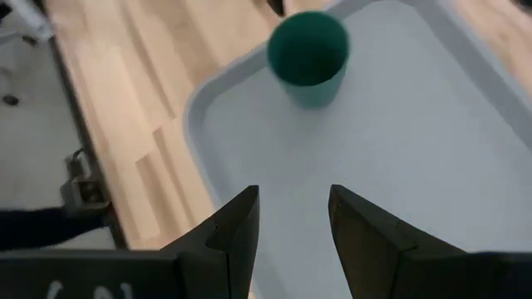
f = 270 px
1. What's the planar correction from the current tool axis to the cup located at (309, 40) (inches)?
It's 1.3 in to the right and 2.6 in up in the gripper's frame.
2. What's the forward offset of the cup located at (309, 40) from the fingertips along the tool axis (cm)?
22.3 cm from the fingertips.
